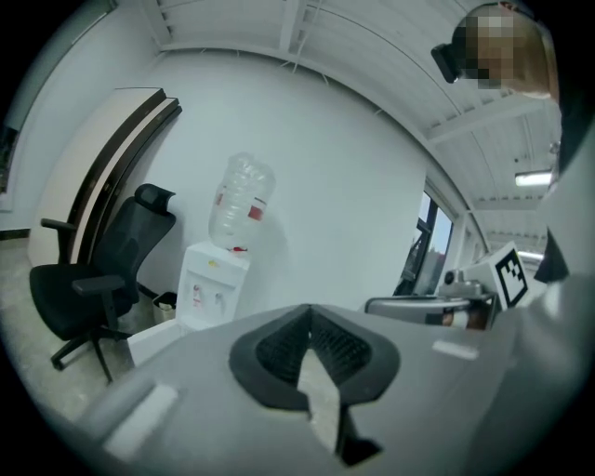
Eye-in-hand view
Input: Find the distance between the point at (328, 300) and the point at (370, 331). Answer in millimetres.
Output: 1221mm
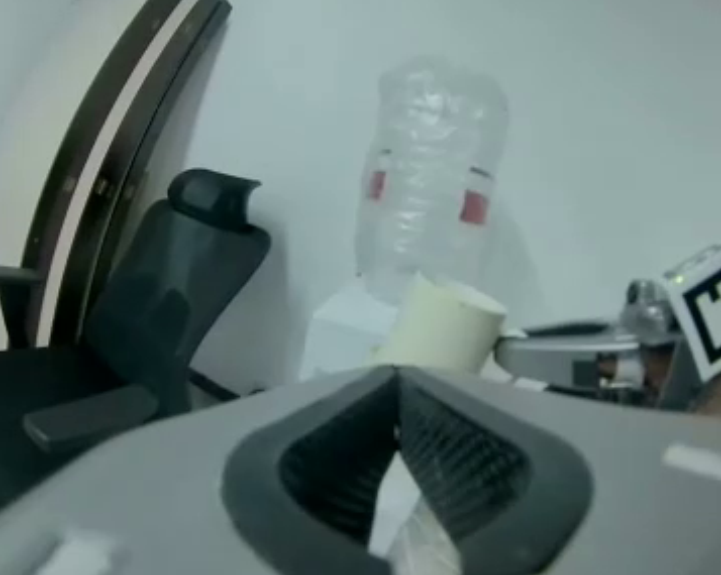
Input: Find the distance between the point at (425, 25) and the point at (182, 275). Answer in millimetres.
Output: 1063mm
